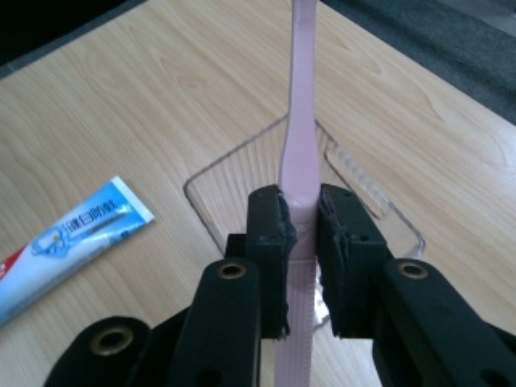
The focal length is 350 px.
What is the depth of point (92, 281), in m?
0.292
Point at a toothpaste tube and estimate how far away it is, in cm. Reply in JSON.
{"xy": [112, 213], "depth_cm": 30.4}
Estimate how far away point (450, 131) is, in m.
0.343
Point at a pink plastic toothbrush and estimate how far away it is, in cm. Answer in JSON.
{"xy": [299, 173], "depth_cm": 9.4}
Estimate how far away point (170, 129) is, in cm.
36.0
